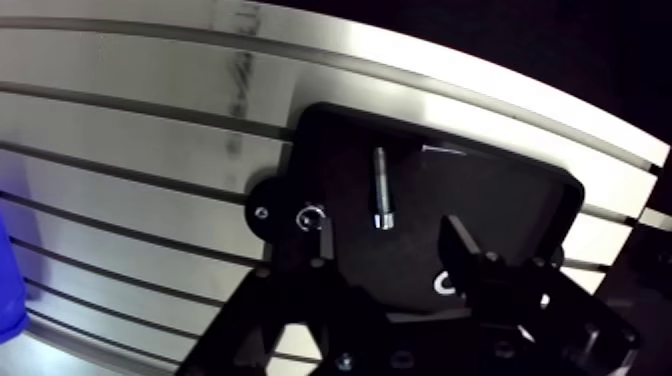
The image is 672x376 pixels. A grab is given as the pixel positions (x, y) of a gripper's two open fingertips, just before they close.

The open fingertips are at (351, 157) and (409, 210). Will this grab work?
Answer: No

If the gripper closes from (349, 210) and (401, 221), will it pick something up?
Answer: Yes

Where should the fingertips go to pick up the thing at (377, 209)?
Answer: [[350, 184], [411, 183]]

